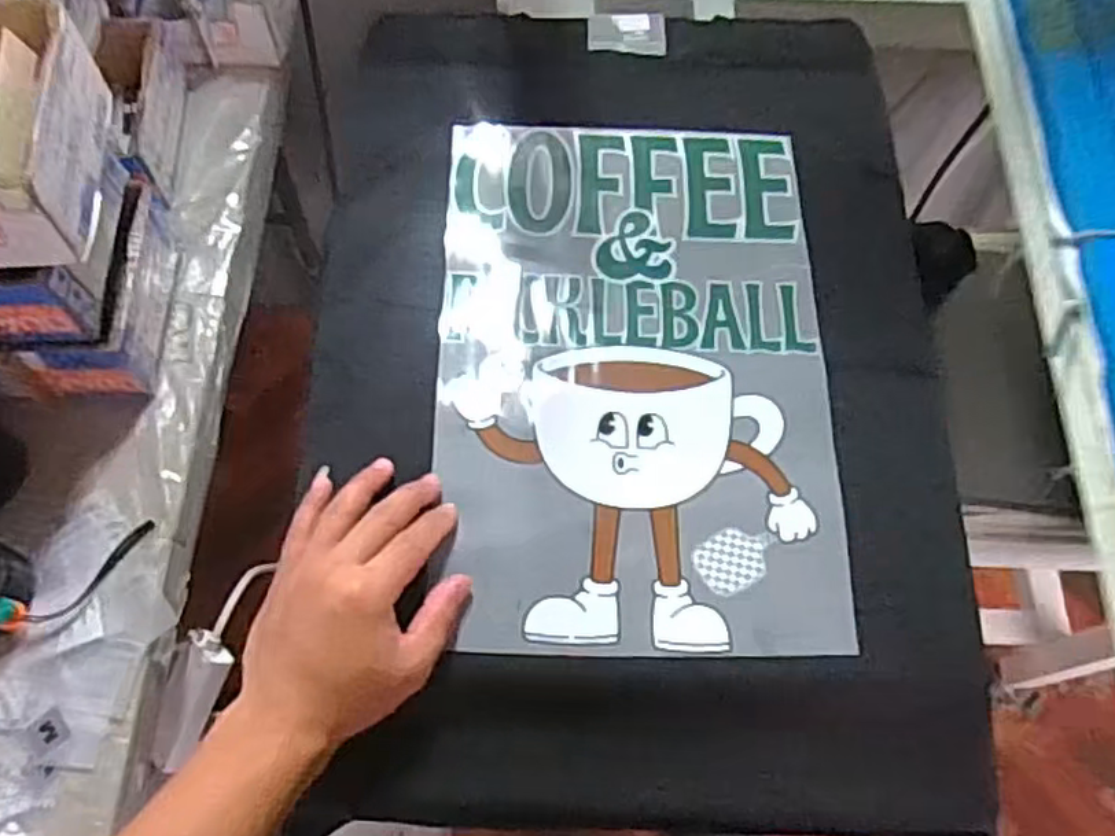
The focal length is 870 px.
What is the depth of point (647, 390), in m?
0.560
